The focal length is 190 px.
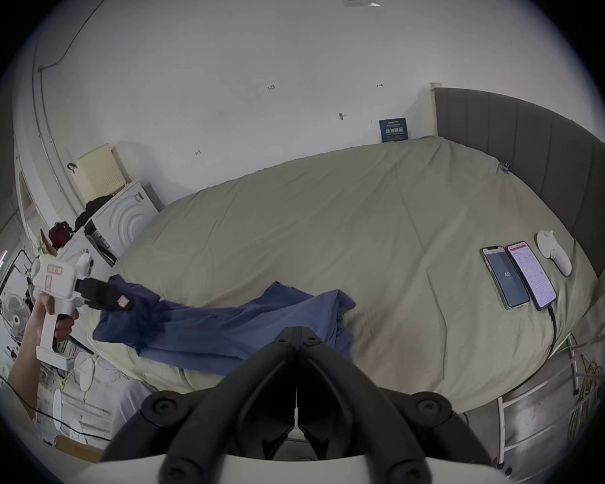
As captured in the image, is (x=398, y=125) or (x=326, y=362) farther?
(x=398, y=125)

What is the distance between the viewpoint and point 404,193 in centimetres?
48.9

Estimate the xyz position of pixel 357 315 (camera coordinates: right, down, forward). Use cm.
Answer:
(9.0, 11.9, 28.8)

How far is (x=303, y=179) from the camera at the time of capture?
758 millimetres

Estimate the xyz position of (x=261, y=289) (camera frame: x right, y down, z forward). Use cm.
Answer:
(-8.5, 9.8, 38.2)

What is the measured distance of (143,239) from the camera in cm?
88.5

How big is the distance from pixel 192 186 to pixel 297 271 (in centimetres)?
136.7

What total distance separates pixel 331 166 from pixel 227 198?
51.6cm

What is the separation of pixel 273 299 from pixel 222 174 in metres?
1.214

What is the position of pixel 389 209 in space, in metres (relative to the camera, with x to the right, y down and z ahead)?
(0.224, -0.084, 0.457)

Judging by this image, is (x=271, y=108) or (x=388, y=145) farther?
(x=271, y=108)

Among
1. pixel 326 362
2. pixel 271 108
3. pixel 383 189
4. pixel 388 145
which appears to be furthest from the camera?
pixel 271 108

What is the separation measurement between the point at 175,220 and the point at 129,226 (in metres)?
0.605

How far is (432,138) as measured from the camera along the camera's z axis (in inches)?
31.92

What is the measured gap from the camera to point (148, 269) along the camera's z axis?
23.45 inches

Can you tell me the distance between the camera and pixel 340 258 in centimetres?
38.7

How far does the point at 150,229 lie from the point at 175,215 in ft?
0.759

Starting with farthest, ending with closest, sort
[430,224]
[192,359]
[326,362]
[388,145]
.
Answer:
[388,145], [430,224], [192,359], [326,362]

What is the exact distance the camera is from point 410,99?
0.827 m

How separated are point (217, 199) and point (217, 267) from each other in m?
0.564

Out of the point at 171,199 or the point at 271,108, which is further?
the point at 171,199

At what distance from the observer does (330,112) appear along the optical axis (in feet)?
3.143

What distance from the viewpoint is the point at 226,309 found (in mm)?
338
